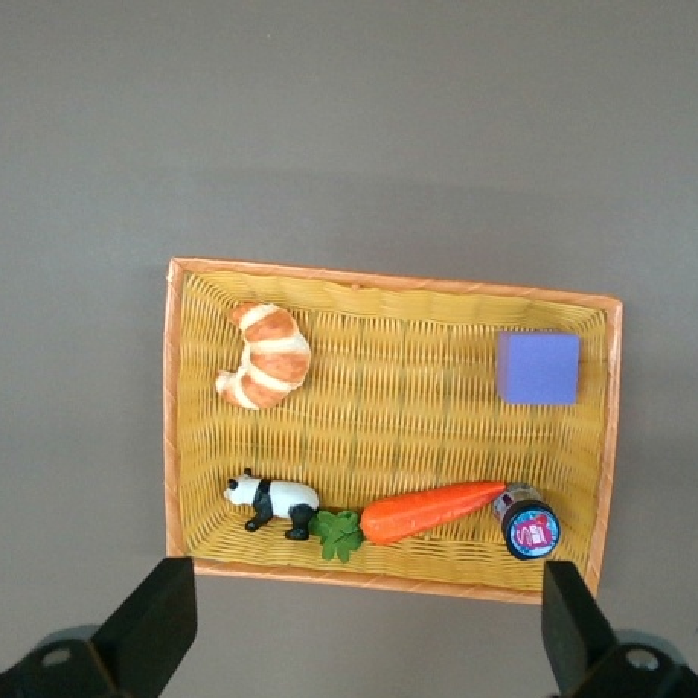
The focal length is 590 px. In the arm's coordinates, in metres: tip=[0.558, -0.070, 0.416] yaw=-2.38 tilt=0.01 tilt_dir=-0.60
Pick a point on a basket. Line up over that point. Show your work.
Basket: pixel (398, 410)
Where the gripper would land: (396, 403)
Offset right in the picture: about 0.002 m
Offset up in the picture: about -0.007 m
Picture right, in the arm's axes = (cos(yaw), sin(yaw)) = (cos(-2.38), sin(-2.38)) = (-0.724, -0.690)
Picture up, in the arm's axes = (-sin(yaw), cos(yaw)) = (0.690, -0.724)
Move = offset right * picture right + offset up * picture up = 0.002 * (-0.724, -0.690) + (-0.007) * (0.690, -0.724) = (-0.006, 0.004) m
New position = tip + move = (0.558, -0.070) + (-0.006, 0.004) = (0.552, -0.066) m
Length of the move = sqrt((-0.006)^2 + 0.004^2) = 0.007 m
Lined up before moving (within 0.02 m)? 0.007 < 0.02, so yes
